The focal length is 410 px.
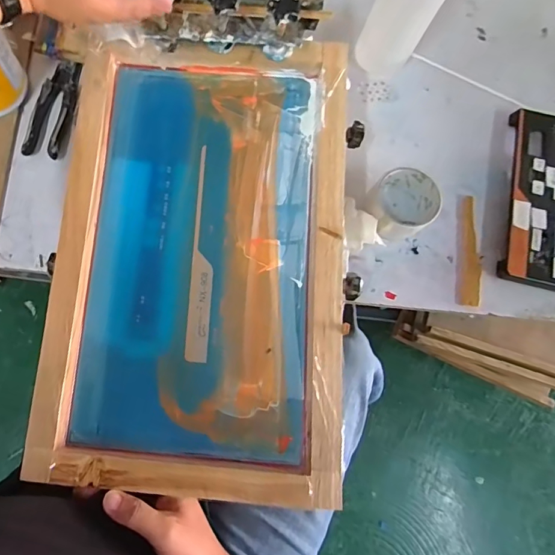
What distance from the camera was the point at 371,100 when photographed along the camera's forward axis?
0.651 m

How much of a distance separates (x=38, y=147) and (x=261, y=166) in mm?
327

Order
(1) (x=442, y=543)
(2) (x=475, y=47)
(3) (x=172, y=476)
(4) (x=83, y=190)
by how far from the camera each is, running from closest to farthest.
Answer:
(3) (x=172, y=476) < (4) (x=83, y=190) < (2) (x=475, y=47) < (1) (x=442, y=543)

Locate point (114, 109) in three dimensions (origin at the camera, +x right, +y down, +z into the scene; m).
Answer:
(-0.198, -0.203, 0.470)

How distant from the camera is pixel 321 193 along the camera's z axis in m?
0.463

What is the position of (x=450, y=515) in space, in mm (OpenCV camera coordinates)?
(439, 629, 1178)

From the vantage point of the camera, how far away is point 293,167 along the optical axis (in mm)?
490

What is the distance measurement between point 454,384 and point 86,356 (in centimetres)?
113.6

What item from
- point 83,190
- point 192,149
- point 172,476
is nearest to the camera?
point 172,476

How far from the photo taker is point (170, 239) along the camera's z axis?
1.471ft

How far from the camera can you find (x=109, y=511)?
350 mm

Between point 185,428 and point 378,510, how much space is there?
933mm

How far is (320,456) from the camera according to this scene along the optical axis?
0.400m

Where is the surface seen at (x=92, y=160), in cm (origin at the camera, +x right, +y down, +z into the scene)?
(-20.5, -12.9, 42.5)

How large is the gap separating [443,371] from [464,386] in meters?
0.074

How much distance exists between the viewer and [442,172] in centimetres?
63.5

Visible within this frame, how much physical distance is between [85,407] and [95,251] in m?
0.168

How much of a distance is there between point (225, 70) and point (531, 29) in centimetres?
51.8

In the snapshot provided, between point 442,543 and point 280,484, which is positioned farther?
point 442,543

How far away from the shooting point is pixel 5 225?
19.91 inches

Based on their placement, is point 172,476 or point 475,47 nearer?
point 172,476

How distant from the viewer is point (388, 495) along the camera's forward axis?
1156 mm

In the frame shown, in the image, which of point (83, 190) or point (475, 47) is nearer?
point (83, 190)
